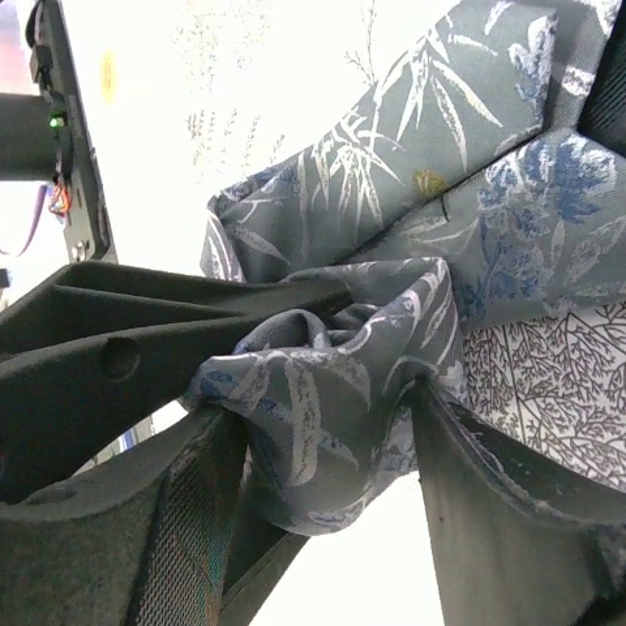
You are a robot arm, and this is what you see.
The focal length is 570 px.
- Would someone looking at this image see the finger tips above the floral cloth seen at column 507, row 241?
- No.
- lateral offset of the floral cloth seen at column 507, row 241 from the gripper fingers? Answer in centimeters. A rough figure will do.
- 4 centimeters right, roughly.
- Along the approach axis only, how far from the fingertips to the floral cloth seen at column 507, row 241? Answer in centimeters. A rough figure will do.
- About 2 centimeters along the axis.
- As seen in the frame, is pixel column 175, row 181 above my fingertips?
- Yes.
